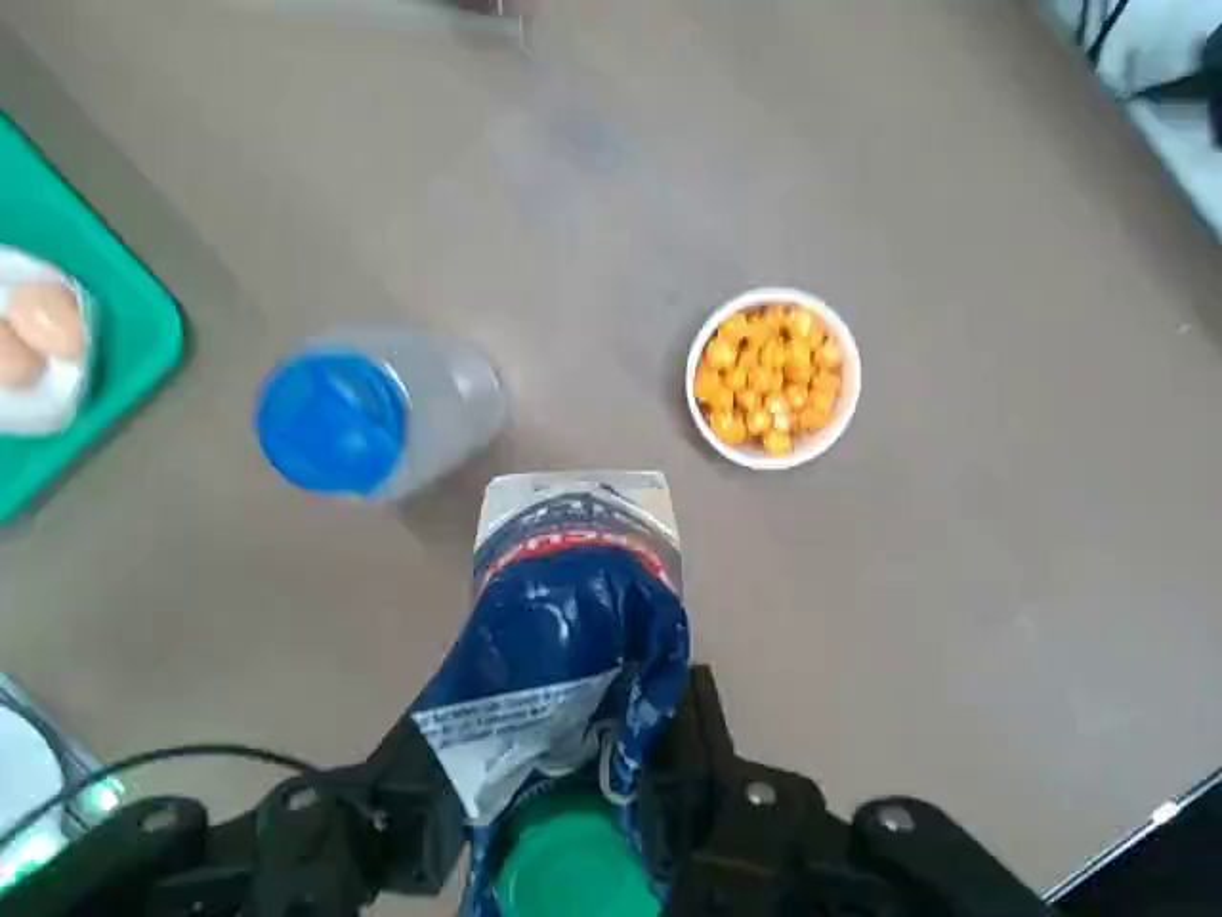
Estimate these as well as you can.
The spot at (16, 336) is 1.7 inches above the table.
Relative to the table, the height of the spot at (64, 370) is 1.5 inches.
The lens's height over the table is 22.1 inches.
